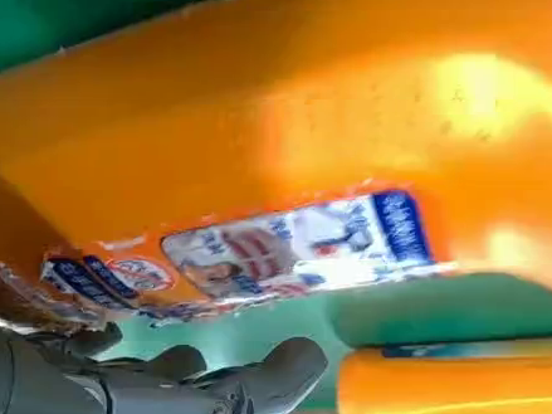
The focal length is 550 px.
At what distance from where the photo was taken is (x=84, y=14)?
13.2 centimetres

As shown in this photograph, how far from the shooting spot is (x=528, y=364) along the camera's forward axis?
0.371 metres

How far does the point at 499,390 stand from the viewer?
1.213 feet

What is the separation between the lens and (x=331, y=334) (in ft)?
1.352

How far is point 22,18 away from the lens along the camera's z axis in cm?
13.3

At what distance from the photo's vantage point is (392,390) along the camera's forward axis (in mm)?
400
